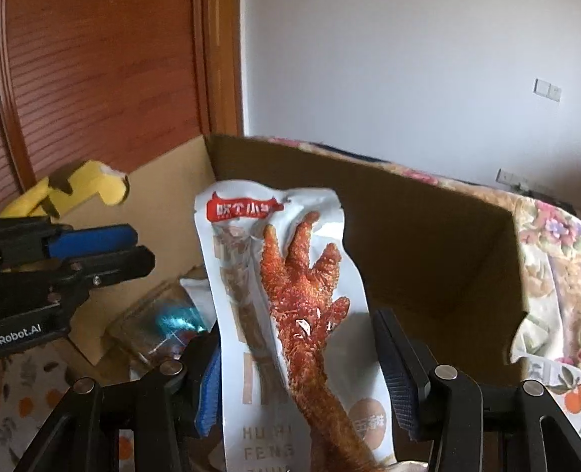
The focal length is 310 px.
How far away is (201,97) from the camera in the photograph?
1.027m

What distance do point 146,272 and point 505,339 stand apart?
0.660 ft

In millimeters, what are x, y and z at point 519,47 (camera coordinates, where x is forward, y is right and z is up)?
(1076, 1209, 1010)

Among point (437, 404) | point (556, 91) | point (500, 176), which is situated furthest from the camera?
point (500, 176)

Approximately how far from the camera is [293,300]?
110 millimetres

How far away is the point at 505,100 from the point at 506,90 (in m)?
0.061

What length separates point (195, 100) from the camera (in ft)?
3.324

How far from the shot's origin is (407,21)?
1318 millimetres

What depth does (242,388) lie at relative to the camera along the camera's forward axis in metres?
0.091

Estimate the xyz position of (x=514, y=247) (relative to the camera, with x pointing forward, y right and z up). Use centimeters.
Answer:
(16.4, 14.6, -0.9)

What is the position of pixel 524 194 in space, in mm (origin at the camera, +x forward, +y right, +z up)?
(1479, 1421, 247)

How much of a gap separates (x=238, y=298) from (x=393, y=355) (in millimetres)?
57

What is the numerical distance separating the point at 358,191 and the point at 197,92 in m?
0.978

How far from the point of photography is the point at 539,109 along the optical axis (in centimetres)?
119.6

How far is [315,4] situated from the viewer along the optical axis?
4.907 ft

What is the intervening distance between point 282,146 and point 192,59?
913 millimetres

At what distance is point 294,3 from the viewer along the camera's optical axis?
5.065 ft

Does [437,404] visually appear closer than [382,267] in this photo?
Yes

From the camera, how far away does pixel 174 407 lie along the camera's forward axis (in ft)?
0.214

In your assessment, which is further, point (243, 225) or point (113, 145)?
point (113, 145)

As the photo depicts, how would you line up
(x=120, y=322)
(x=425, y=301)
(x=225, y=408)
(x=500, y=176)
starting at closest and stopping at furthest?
(x=225, y=408) < (x=120, y=322) < (x=425, y=301) < (x=500, y=176)

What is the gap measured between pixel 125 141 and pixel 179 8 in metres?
0.482

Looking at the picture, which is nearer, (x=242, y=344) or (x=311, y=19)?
(x=242, y=344)
